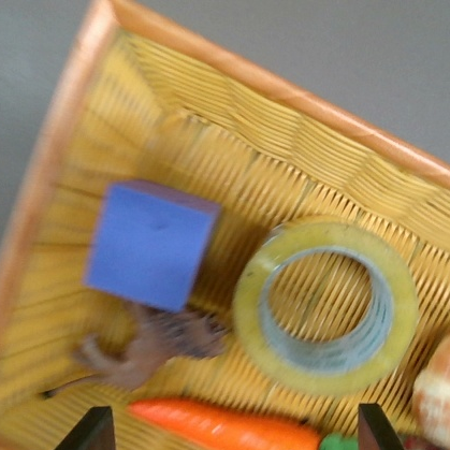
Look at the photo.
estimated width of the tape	109 millimeters
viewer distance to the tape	262 millimeters
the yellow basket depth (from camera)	270 millimeters
